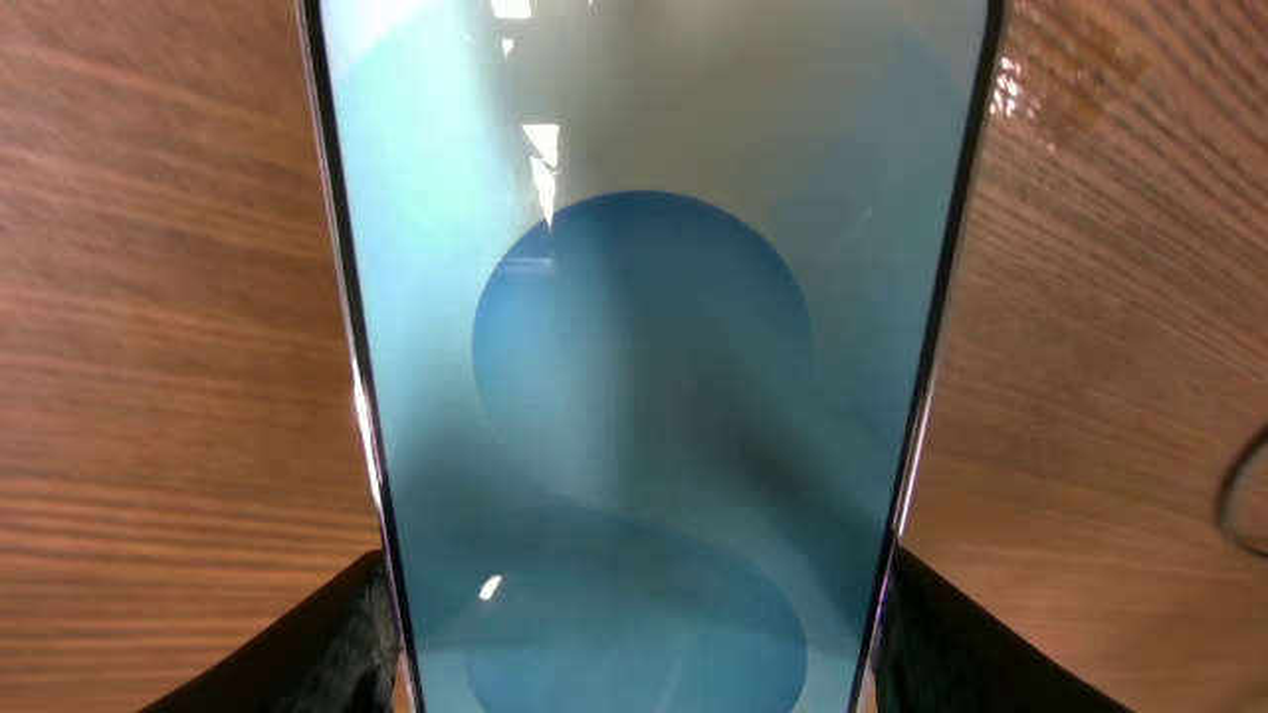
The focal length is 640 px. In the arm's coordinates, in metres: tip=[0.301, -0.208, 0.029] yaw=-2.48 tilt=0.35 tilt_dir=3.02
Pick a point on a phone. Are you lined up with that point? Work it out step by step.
Phone: at (648, 181)
Going straight down, the gripper lands at: (629, 584)
Error right in the picture ≈ 0.006 m
Error up in the picture ≈ 0.056 m
Picture right, in the arm's axes = (cos(yaw), sin(yaw)) = (cos(-2.48), sin(-2.48)) = (-0.789, -0.614)
Picture up, in the arm's axes = (-sin(yaw), cos(yaw)) = (0.614, -0.789)
Move = error right · picture right + error up · picture up = 0.006 · (-0.789, -0.614) + 0.056 · (0.614, -0.789) = (0.030, -0.048) m
Target = tip + move = (0.301, -0.208) + (0.030, -0.048) = (0.331, -0.256) m
Distance to move = √(0.030² + (-0.048)²) = 0.057 m
Lined up (within 0.02 m)? 0.057 ≥ 0.02, so no
